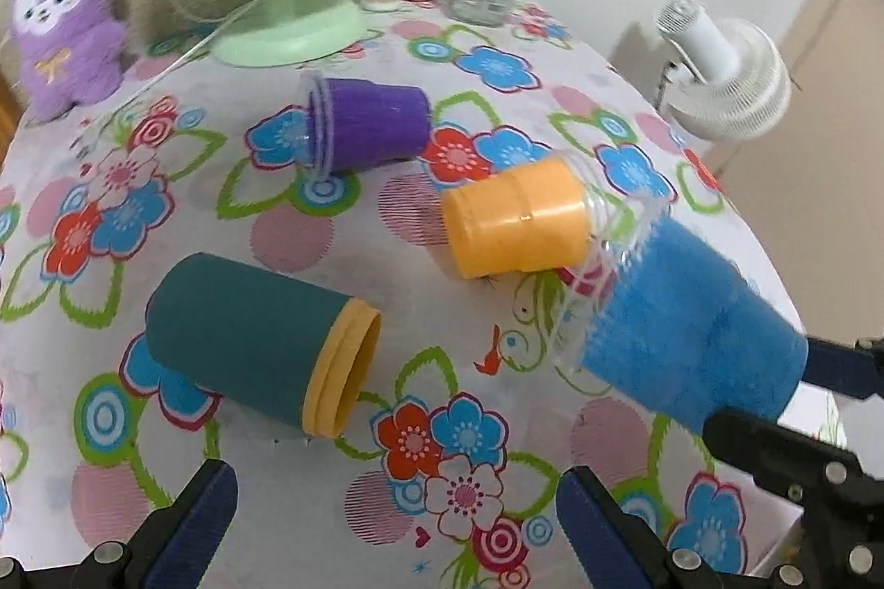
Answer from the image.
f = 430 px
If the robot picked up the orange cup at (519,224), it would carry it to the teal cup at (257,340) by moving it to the left in the frame.
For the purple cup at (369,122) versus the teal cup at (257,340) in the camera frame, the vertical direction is up.
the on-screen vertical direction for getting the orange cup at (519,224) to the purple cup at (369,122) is up
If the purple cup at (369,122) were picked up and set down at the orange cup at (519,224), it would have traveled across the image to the right.
